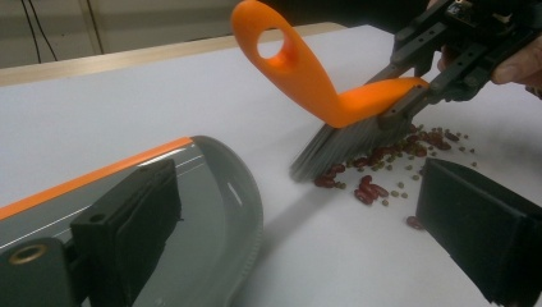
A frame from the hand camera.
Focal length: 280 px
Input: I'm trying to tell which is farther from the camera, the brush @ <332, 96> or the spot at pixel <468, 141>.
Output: The spot at pixel <468, 141>.
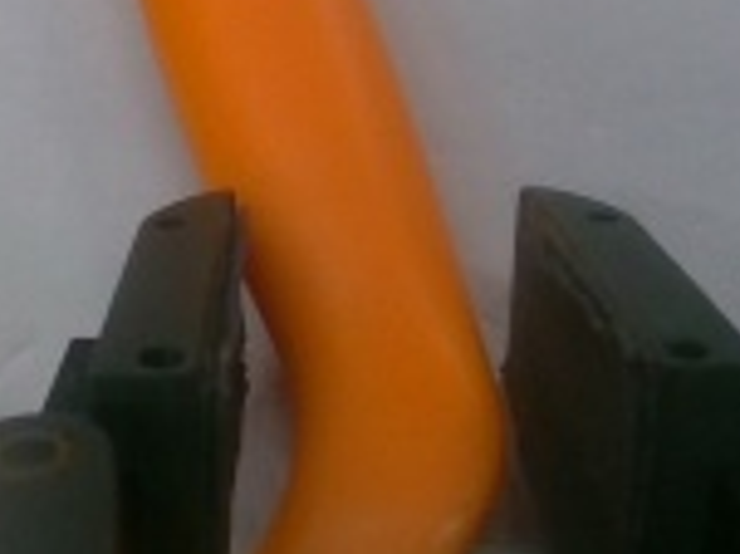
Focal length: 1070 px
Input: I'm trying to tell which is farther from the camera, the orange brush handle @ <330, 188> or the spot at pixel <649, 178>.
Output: The spot at pixel <649, 178>.
